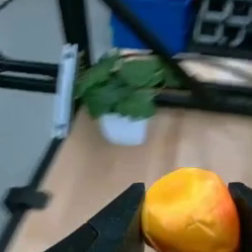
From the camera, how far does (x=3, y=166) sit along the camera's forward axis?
5.067ft

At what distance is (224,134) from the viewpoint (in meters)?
0.519

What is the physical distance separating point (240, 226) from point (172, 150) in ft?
1.349

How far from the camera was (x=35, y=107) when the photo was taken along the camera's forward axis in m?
1.870

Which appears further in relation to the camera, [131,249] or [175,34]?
[175,34]

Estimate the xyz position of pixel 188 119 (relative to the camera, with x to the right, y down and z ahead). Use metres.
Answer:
(0.109, -0.012, 0.551)

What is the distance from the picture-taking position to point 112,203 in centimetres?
8.7

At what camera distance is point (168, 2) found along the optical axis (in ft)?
6.430

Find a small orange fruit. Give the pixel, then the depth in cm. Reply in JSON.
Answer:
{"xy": [192, 220], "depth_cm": 8.4}

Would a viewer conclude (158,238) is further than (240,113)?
No

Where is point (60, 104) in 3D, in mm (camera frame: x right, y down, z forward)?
(-103, -34, 528)

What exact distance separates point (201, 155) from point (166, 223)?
1.365 ft

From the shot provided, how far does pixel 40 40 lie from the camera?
239.2 centimetres

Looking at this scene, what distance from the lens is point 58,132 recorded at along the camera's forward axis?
53.1cm

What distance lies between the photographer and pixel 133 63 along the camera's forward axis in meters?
0.450

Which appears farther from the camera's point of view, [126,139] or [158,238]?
[126,139]

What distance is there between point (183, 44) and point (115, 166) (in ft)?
5.846

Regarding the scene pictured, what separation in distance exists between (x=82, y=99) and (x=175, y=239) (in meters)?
0.387
